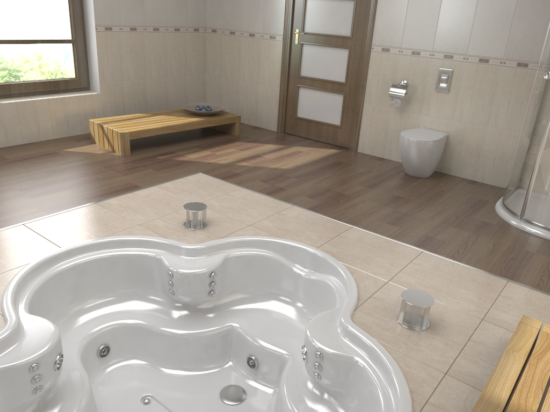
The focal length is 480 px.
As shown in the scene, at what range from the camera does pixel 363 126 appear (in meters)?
4.88

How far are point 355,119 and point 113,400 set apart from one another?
3490mm

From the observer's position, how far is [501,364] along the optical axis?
1805 millimetres

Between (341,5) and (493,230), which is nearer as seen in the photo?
(493,230)

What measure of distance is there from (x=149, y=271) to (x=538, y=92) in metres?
2.82

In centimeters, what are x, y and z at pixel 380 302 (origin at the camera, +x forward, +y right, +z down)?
(240, 53, 49)

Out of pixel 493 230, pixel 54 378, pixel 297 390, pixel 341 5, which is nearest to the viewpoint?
pixel 54 378

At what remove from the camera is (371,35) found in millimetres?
4555

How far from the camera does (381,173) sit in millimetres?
4356

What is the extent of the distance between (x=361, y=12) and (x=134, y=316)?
3507mm

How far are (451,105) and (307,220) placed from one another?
1963mm

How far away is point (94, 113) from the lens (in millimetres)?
5011

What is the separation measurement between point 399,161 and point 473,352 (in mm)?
2891

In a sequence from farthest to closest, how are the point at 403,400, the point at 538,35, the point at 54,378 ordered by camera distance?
the point at 538,35 > the point at 54,378 > the point at 403,400

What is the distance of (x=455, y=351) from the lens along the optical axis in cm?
208

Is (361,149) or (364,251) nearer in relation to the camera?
(364,251)

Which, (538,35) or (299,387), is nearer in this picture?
(299,387)

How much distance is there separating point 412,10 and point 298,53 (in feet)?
4.32

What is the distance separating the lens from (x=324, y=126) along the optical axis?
204 inches

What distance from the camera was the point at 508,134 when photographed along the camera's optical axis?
13.3 ft

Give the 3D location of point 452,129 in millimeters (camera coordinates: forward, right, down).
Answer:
(4329, 1613, -696)

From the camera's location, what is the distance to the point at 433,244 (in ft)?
9.99

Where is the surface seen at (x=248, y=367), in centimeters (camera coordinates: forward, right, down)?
(273, -15, 93)
